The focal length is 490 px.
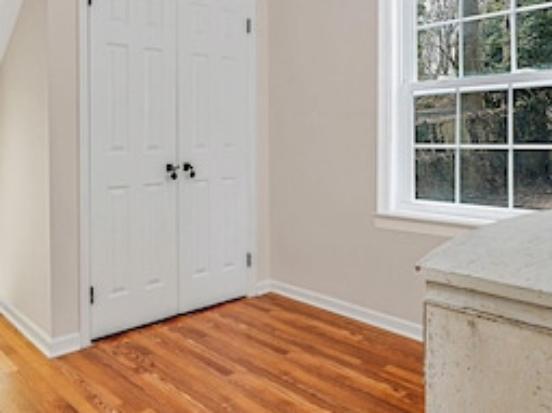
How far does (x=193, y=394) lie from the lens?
2244 millimetres

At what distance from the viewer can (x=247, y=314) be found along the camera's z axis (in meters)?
3.18

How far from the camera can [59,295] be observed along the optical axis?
2.37m

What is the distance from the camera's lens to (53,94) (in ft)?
7.17

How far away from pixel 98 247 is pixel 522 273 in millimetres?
2018

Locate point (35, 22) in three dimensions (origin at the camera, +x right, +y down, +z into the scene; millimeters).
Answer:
(-1250, -956, 2202)

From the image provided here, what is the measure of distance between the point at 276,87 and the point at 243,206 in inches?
33.1

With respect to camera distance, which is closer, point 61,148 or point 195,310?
point 61,148

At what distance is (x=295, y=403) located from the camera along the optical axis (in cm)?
229

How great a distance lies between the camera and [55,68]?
217cm

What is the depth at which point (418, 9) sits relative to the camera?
2903 millimetres

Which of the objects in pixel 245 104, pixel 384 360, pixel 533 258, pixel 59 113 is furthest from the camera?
pixel 245 104

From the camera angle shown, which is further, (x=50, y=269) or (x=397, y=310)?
(x=397, y=310)

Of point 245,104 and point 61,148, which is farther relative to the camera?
point 245,104

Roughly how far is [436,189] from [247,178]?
42.9 inches

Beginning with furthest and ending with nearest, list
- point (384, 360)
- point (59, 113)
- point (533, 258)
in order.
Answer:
1. point (384, 360)
2. point (59, 113)
3. point (533, 258)

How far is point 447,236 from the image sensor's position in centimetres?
283

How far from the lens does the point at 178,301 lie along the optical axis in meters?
3.02

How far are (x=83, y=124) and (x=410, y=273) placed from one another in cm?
190

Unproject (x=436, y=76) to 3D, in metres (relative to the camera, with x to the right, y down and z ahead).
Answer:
(0.81, -0.74, 2.90)

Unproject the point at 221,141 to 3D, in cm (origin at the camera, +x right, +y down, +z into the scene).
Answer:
(-38, -43, 314)

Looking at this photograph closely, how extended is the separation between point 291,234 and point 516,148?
135 cm

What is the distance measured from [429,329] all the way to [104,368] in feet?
5.74
